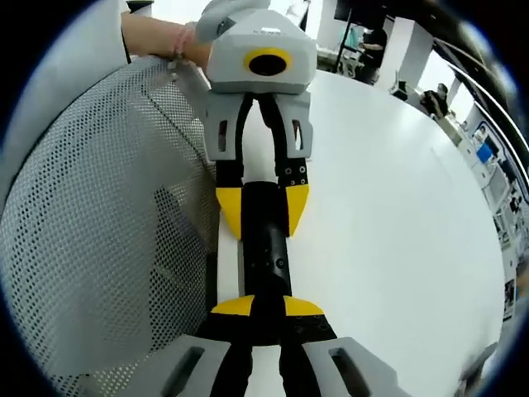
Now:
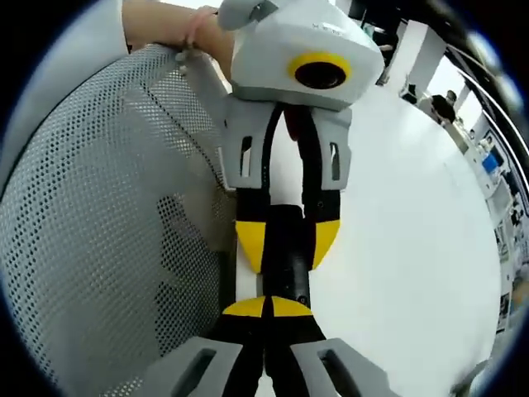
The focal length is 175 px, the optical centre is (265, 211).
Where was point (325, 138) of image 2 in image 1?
[287, 116]
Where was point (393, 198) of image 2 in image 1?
[373, 176]
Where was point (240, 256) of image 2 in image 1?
[221, 226]
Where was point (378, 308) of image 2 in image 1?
[364, 279]
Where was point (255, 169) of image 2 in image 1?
[230, 145]
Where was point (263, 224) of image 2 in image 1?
[239, 189]
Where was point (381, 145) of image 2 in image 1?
[361, 131]
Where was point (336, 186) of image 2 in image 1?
[301, 154]
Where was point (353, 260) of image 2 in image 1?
[332, 231]
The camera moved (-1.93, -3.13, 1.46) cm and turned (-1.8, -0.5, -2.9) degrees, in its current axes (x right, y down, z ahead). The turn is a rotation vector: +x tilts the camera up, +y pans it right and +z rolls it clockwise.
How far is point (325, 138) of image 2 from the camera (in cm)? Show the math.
Match in image 1: (287, 116)
Lens distortion: too large to triangulate
Depth ~ 10.8 cm
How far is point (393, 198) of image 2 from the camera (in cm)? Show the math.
Match in image 1: (373, 176)
Lens distortion: too large to triangulate
Depth ~ 19.9 cm
